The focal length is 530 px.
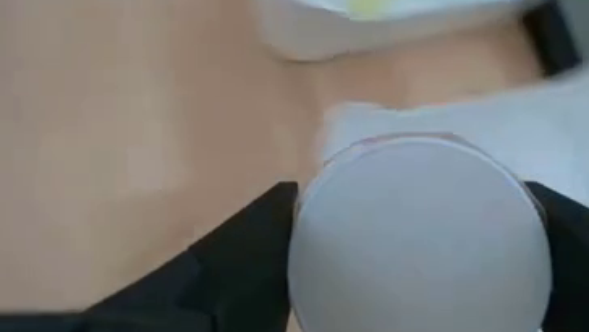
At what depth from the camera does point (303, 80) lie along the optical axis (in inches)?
11.60

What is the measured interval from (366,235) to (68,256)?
0.200 meters

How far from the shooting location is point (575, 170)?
283 mm

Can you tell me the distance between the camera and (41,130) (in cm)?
25.8

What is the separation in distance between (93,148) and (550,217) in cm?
22.4

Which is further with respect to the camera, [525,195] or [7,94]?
[7,94]

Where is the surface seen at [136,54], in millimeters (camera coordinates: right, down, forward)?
(-80, -57, 275)

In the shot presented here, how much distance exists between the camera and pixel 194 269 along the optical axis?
75 mm

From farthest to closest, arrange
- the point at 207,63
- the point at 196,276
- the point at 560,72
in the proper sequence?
the point at 560,72, the point at 207,63, the point at 196,276

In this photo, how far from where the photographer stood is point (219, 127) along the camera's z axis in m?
0.279

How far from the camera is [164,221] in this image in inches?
10.37

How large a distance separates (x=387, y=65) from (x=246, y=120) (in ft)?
0.302

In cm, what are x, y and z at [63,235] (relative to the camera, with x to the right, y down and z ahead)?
(-10.3, 3.1, 25.2)

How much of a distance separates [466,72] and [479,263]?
26.1 centimetres

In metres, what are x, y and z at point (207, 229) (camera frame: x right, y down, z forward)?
(-0.042, 0.030, 0.268)

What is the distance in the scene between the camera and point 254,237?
85 millimetres

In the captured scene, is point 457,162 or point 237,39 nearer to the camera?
point 457,162

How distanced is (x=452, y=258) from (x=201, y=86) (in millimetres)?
216

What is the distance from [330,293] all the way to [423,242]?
1.7 centimetres

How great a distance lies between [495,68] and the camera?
1.076 feet

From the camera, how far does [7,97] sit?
0.257 m

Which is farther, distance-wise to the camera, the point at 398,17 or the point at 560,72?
the point at 560,72

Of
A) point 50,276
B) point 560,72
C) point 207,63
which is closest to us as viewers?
point 50,276
